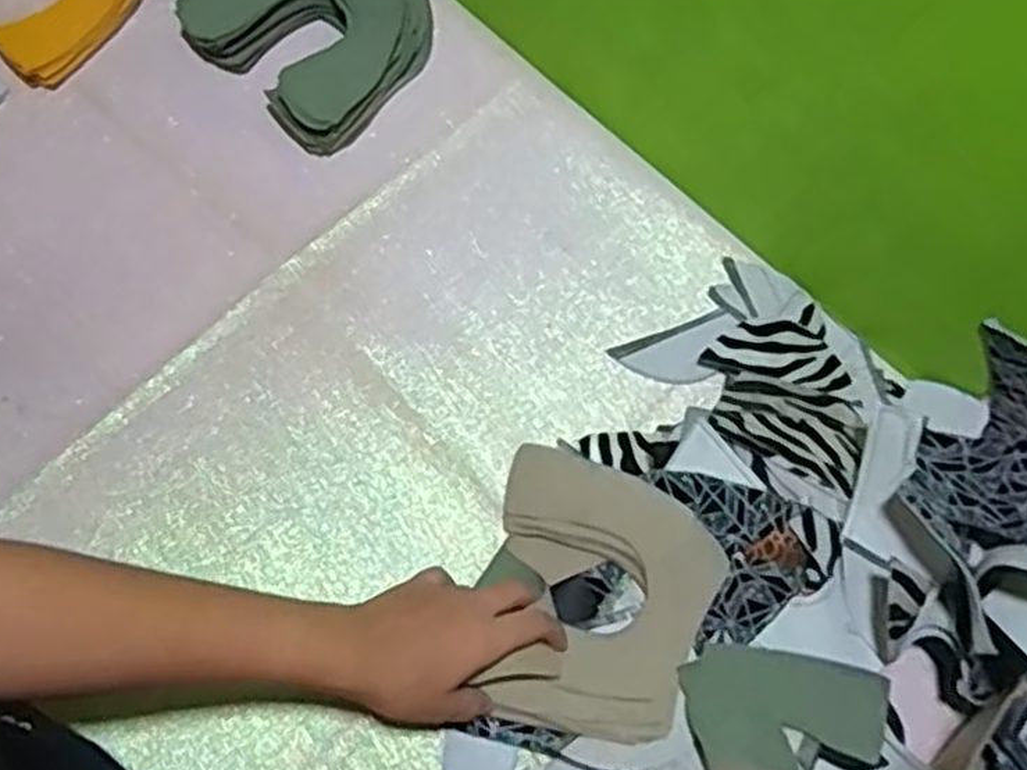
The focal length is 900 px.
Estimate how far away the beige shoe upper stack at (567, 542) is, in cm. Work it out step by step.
Endpoints: (628, 475), (565, 735)
Physical size ≈ 16.6 cm
Size in pixels = √((628 - 565)² + (735 - 475)²) = 268 px
Distance = focal length · physical size / size in pixels = 900 · 16.6 / 268 = 55.7 cm
